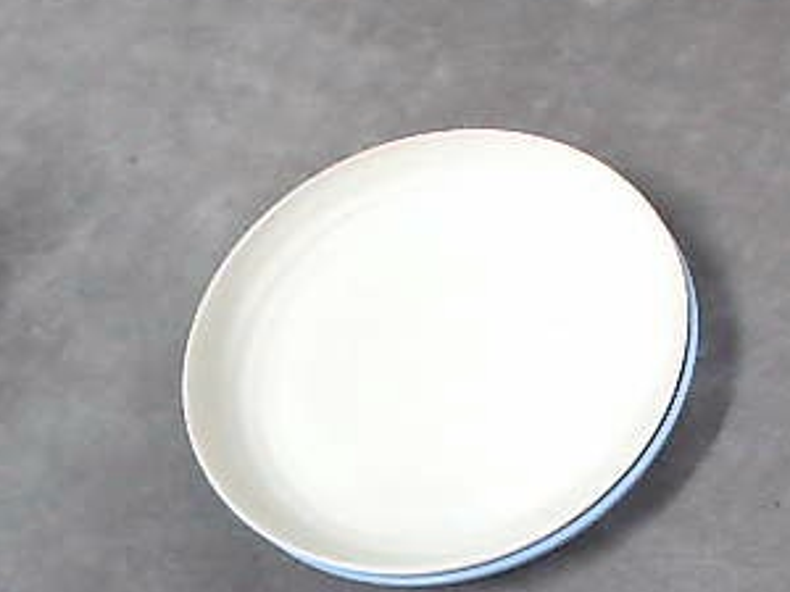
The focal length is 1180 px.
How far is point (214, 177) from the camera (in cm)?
58.8
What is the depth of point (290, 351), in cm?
50.2
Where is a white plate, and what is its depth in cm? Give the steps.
Location: (441, 348)
Endpoints: (264, 533), (620, 177)
Apparent span = sqrt((620 - 264)**2 + (533 - 177)**2) = 503 px
Physical span ~ 19.7 cm
Depth = focal length * physical span / apparent span = 1180 * 19.7 / 503 = 46.2 cm
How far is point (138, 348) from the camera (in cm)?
54.3
